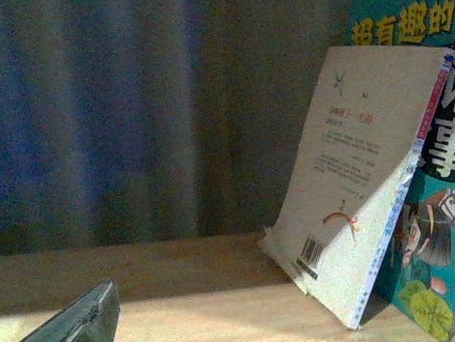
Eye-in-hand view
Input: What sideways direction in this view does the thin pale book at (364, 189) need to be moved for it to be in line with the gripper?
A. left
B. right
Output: A. left
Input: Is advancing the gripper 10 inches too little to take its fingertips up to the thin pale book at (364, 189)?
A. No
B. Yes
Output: A. No
